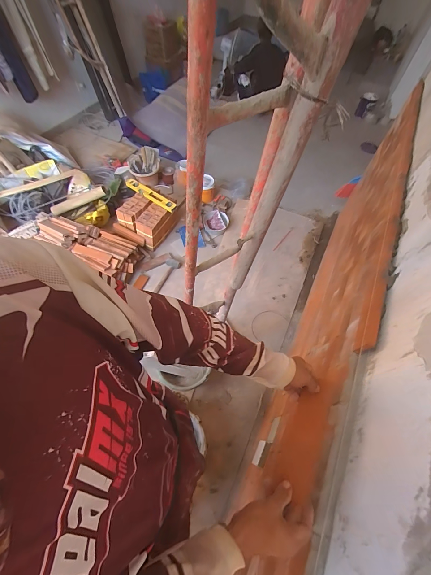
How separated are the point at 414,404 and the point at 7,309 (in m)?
0.528

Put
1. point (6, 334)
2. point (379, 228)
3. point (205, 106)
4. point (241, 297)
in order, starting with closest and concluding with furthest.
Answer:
1. point (6, 334)
2. point (205, 106)
3. point (379, 228)
4. point (241, 297)

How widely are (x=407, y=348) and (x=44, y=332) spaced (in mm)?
565

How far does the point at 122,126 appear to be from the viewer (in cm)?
229.5

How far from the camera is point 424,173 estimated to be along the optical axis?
2.541ft

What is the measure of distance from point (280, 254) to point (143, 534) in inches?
68.12

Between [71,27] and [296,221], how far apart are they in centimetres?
207.3

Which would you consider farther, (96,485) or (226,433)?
(226,433)

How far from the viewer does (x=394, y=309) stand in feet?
1.910

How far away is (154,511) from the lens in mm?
328

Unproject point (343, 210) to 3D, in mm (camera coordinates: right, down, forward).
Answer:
(982, -591, 1957)

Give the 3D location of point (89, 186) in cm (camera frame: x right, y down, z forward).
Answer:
(-89.2, -71.4, 181.6)

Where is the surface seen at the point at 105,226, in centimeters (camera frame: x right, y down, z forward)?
(-79.1, -43.8, 184.6)

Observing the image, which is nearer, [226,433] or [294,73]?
[294,73]

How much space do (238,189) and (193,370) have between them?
1542 millimetres

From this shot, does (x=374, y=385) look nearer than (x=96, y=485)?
No

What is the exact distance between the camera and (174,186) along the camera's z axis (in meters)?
2.035

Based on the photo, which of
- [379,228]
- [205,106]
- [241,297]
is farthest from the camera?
[241,297]

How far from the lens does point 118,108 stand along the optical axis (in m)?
2.242

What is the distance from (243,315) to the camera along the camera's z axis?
1.588 metres

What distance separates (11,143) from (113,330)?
91.05 inches

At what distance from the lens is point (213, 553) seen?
1.157 feet

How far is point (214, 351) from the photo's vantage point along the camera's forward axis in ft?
1.476
